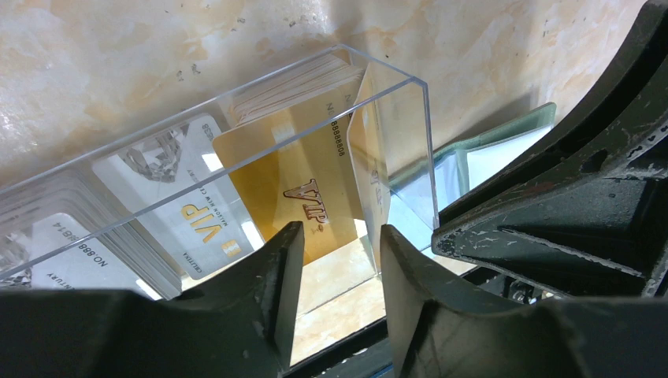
What's the camera's distance to the surface at (47, 128)? Use inches. Roughly is fine.

about 5 in

What's the camera's distance to the surface at (568, 68)? Use inches. Roughly is fine.

about 10 in

What's the camera's distance to the surface at (373, 180)? Use inches. Roughly is fine.

about 6 in

What's the camera's distance to the surface at (601, 183)? Use inches. Roughly is fine.

about 4 in

What's the camera's distance to the surface at (87, 233)? Use inches. Roughly is fine.

about 5 in

What's the camera's distance to the surface at (135, 274)? Use inches. Roughly is fine.

about 6 in

Measure how far the surface at (601, 183) and the surface at (87, 233) are from each other. Use inches. Roughly is fine.

about 7 in

